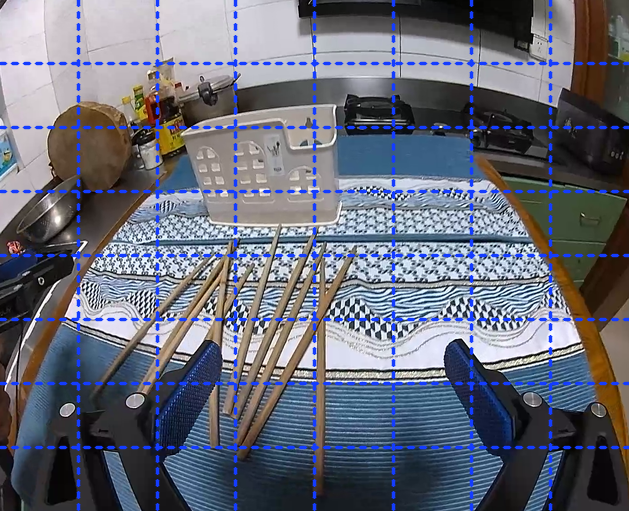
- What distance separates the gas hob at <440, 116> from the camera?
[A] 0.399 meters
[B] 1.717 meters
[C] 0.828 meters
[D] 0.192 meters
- [C] 0.828 meters
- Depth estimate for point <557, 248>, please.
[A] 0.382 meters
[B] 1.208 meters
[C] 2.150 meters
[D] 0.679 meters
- [D] 0.679 meters
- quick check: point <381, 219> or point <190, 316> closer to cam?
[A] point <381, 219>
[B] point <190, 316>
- [B] point <190, 316>
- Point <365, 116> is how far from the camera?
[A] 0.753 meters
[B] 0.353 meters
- [A] 0.753 meters
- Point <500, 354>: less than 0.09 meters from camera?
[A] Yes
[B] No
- [B] No
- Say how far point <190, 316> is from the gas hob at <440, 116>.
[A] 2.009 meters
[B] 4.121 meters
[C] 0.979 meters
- [C] 0.979 meters
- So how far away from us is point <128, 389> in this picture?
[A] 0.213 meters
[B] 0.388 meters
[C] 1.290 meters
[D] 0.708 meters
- [A] 0.213 meters
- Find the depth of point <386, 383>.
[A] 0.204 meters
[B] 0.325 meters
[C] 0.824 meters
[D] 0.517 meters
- [A] 0.204 meters
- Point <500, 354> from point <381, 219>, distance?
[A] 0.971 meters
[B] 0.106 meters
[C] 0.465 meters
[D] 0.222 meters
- [D] 0.222 meters
